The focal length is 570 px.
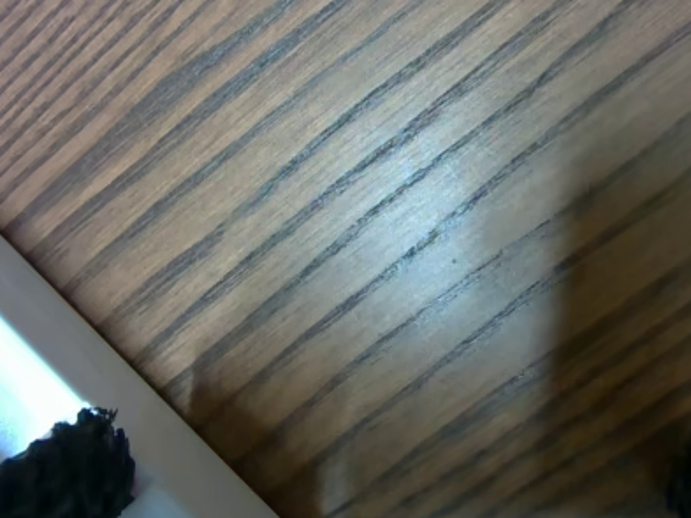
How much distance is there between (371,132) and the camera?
0.357 ft

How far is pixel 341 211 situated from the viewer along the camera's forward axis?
4.40 inches

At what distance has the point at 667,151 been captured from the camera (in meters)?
0.093

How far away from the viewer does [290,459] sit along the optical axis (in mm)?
118

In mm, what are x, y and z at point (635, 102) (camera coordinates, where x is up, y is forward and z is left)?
(27, 94, -51)

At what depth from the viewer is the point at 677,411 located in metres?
0.095

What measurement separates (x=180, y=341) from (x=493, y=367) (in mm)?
65

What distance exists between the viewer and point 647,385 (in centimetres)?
9.6

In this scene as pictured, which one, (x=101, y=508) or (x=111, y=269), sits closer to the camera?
(x=101, y=508)

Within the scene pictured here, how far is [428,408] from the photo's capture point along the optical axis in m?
0.109

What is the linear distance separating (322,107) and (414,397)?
0.193 ft

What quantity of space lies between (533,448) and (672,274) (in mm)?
40

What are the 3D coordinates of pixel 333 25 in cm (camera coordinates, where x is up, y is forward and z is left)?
(4.5, 11.0, 0.2)

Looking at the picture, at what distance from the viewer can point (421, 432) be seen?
11.0cm

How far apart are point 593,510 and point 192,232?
0.095 metres

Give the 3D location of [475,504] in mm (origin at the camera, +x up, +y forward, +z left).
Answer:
(-47, 107, -25)

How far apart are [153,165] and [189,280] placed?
0.025 meters

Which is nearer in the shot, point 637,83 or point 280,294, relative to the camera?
point 637,83

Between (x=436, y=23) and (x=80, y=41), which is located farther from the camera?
(x=80, y=41)

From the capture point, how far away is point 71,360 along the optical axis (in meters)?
0.118

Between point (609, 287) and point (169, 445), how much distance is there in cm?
8.8
